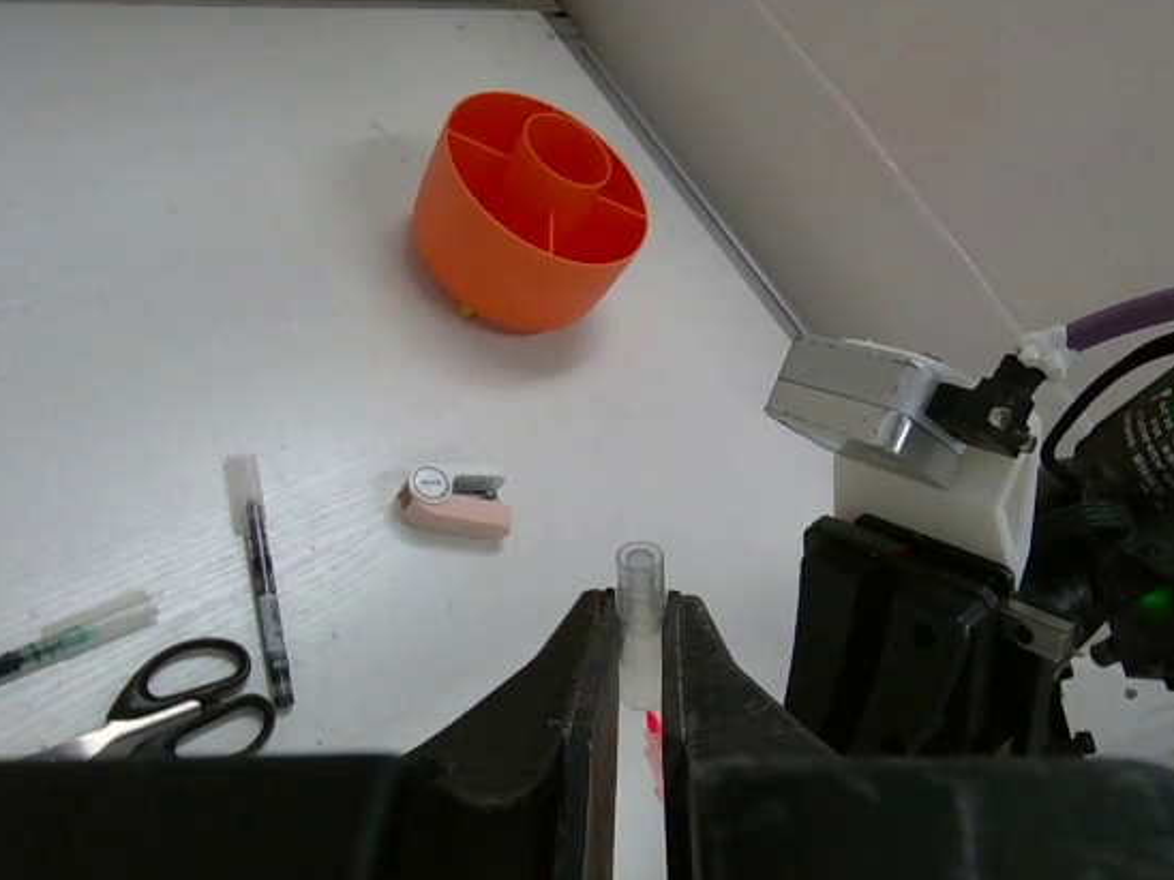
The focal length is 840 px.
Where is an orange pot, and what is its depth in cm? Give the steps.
Position in the image: (530, 210)
Edge pixels: (484, 323), (573, 116)
Span in the image = sqrt((573 - 484)**2 + (323 - 116)**2) = 225 px
True span ~ 14.9 cm
Distance = focal length * true span / span in the image = 840 * 14.9 / 225 = 55.6 cm
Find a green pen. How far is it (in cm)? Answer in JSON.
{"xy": [65, 634], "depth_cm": 37.2}
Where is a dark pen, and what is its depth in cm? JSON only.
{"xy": [262, 574], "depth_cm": 43.0}
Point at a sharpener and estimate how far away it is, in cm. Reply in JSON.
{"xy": [457, 502], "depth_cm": 49.1}
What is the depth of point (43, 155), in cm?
47.3
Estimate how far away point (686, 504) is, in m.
0.62
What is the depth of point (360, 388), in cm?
51.7
